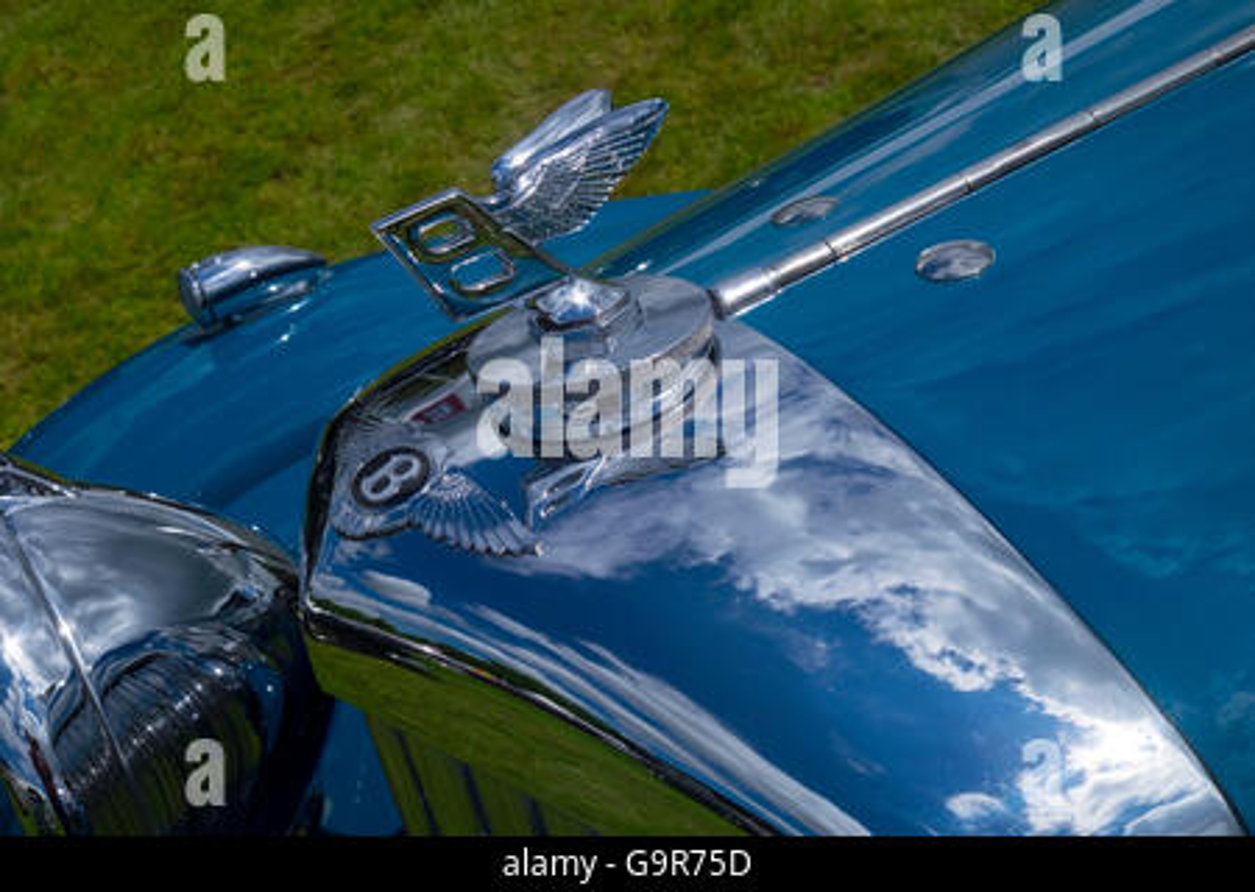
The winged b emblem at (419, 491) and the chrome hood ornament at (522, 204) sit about 16.6 centimetres from each other.
